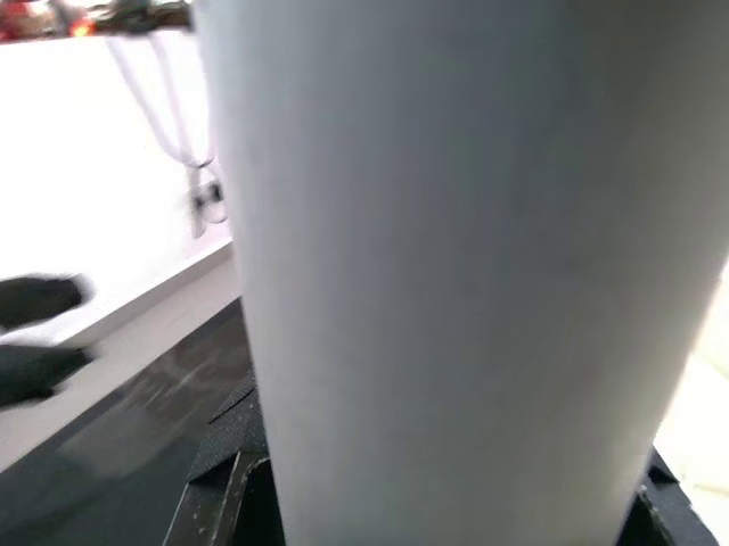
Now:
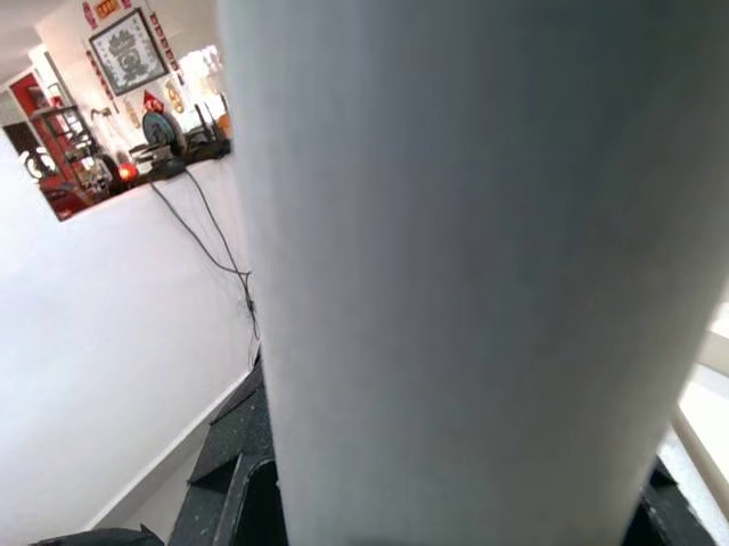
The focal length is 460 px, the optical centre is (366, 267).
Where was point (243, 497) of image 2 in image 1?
on the gripper
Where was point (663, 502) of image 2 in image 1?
on the gripper
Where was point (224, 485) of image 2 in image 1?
on the gripper
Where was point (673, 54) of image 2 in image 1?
out of view
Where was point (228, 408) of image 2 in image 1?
on the gripper
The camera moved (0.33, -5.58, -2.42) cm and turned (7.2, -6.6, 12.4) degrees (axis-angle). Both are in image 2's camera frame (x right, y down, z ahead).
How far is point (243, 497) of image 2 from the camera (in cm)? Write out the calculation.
In image 1: it moves with the camera, so can't triangulate
Depth ~ 6.3 cm
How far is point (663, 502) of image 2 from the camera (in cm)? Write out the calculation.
In image 1: it moves with the camera, so can't triangulate
Depth ~ 6.4 cm
